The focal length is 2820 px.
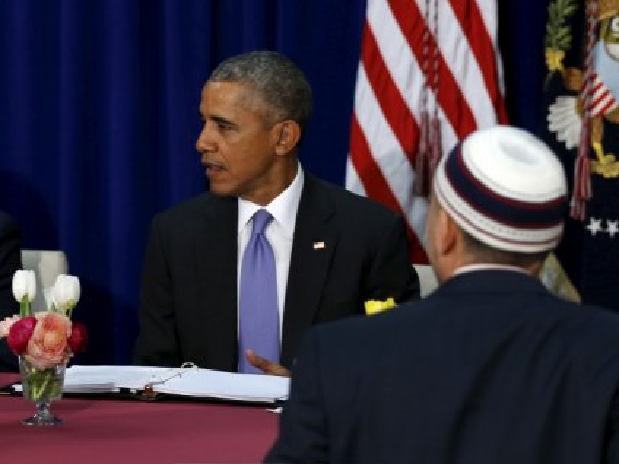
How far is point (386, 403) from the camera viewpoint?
381cm

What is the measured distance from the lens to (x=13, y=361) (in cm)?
778

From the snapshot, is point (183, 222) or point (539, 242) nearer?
point (539, 242)

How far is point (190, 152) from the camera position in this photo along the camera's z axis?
10031 mm

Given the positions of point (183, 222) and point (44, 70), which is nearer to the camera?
point (183, 222)

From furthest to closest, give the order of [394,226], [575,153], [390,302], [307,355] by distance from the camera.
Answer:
[575,153], [394,226], [390,302], [307,355]

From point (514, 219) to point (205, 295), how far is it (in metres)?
3.66

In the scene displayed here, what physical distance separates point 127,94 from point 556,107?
5.62ft

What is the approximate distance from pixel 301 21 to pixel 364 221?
2.28m

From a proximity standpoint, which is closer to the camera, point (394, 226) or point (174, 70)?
point (394, 226)

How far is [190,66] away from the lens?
9938mm

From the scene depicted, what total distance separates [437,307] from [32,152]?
6560 mm

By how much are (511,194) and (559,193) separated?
129mm

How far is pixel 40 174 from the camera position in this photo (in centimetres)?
1039

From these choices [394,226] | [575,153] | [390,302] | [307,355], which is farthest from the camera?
[575,153]

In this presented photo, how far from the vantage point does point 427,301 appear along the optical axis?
157 inches

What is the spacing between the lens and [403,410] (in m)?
3.81

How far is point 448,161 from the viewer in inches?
157

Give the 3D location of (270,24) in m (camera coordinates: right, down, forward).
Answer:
(-0.14, -0.73, 9.91)

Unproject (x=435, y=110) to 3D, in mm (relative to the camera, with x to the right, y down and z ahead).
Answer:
(418, -403, 9323)

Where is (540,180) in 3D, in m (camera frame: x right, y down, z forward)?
(0.32, -0.07, 3.93)

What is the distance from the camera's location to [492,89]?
9.28 meters

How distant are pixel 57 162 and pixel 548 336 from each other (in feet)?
21.9
